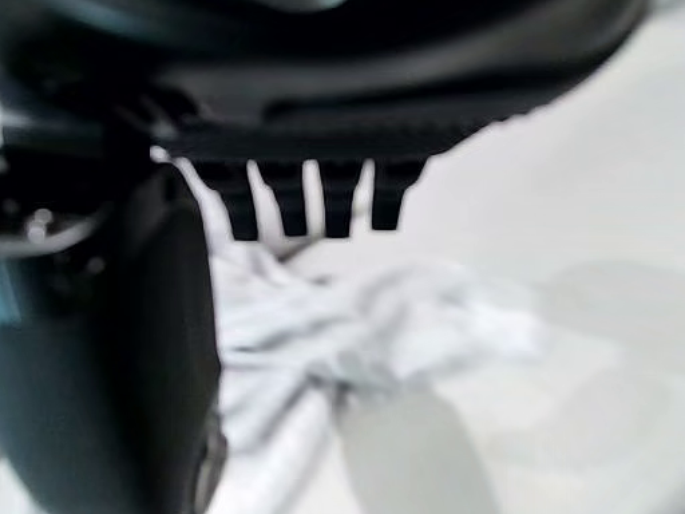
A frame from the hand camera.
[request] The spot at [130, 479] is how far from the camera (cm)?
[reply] Approximately 6.7 centimeters.
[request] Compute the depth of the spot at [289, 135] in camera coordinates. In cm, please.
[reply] Approximately 6.8 centimeters.
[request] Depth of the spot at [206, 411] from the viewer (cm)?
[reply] Approximately 8.5 centimeters.
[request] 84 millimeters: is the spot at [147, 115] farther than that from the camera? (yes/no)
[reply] No.
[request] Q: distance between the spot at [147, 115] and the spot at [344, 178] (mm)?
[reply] Approximately 64 millimeters.
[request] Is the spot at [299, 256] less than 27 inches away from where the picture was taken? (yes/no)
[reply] Yes.
